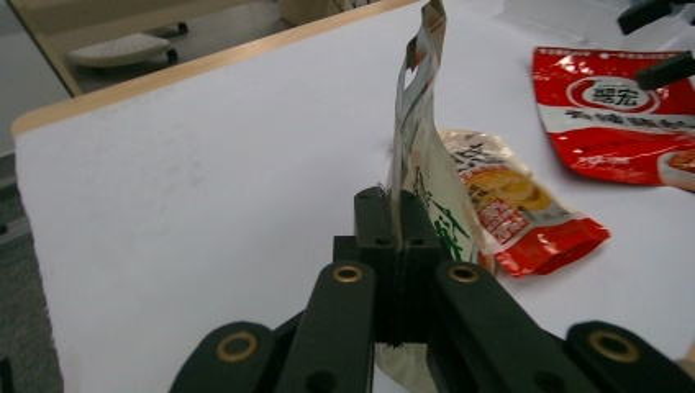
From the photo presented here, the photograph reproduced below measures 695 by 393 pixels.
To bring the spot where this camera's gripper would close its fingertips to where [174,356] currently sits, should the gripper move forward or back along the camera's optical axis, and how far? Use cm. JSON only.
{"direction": "forward", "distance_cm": 9.3}

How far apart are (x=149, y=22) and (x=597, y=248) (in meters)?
1.492

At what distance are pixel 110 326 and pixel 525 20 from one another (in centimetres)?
61.4

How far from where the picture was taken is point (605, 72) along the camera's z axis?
0.396 m

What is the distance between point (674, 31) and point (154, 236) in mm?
621

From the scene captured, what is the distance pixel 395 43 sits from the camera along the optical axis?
48.5cm

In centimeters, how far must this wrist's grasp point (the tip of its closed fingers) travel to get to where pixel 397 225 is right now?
2.2

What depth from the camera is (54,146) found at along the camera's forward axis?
1.125 ft

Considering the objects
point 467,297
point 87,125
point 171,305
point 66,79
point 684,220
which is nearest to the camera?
point 467,297

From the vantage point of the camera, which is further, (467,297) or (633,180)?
(633,180)

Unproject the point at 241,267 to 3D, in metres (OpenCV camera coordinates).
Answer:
(-0.072, 0.050, 0.246)

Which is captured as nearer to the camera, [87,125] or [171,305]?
[171,305]

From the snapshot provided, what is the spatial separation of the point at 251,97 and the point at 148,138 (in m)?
0.115

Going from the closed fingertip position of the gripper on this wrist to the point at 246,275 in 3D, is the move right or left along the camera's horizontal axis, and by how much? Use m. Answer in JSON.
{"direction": "left", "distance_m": 0.078}

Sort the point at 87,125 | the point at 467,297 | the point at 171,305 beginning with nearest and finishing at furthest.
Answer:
the point at 467,297, the point at 171,305, the point at 87,125

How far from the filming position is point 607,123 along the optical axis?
1.085 ft

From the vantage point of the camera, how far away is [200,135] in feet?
1.153

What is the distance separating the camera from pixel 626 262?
0.791ft

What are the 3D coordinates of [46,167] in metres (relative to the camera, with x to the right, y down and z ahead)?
(-0.274, -0.026, 0.322)

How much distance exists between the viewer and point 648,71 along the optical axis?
322 millimetres

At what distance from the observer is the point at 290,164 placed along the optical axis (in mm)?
318

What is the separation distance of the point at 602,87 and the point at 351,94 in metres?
0.275

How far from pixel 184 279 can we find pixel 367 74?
0.308 m

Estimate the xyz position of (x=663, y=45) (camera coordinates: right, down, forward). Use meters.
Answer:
(0.390, -0.186, 0.434)

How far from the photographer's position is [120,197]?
0.966 ft

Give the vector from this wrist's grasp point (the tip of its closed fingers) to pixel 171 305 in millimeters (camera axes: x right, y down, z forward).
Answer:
(-123, 64, 115)

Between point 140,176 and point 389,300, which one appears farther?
point 140,176
